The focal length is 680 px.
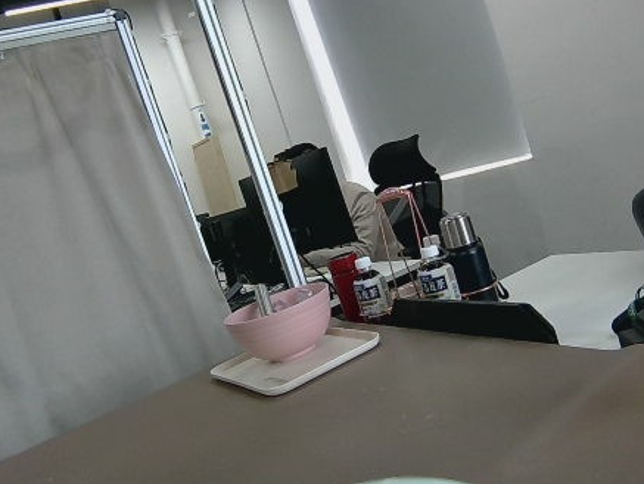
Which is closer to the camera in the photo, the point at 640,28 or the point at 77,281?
the point at 77,281

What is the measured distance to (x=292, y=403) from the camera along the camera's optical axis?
981 mm

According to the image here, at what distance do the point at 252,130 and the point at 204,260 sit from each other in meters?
0.683

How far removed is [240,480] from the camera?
776mm

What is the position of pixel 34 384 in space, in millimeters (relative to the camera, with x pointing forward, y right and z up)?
(1764, -726, -360)

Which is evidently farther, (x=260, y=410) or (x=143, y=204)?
(x=143, y=204)

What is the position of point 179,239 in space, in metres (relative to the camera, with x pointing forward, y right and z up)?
(1.974, -0.409, 0.007)

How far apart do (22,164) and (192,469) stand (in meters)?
1.212

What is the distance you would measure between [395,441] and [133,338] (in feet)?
4.266

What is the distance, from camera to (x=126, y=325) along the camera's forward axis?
74.12 inches

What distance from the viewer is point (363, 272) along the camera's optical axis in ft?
4.302

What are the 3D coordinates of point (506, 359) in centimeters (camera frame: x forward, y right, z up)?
(85.8, 23.4, -14.9)

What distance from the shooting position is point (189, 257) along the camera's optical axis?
1984mm

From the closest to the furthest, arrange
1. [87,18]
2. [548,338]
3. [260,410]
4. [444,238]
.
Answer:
[548,338], [260,410], [444,238], [87,18]

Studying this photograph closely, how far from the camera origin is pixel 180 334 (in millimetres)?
1954

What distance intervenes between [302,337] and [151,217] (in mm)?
913

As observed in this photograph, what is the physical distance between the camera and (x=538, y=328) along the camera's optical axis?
88.2 cm

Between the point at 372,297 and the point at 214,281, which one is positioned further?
the point at 214,281

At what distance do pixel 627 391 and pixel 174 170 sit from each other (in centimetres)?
155.8

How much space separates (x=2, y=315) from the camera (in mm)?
1735

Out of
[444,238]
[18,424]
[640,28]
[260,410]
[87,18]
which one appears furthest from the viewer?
[640,28]

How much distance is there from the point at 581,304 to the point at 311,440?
2.333ft

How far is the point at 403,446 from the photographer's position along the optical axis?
0.715 meters
